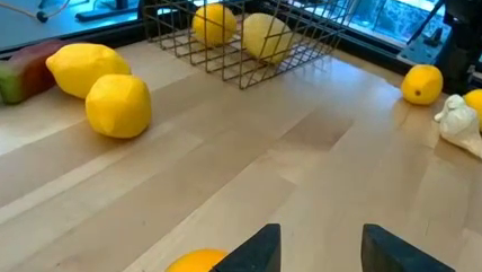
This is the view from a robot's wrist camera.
In the frame, the lemon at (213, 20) relative to the fruit at (420, 87) is on the left.
The answer for where the fruit at (420, 87) is vertically in the image relative to the lemon is down.
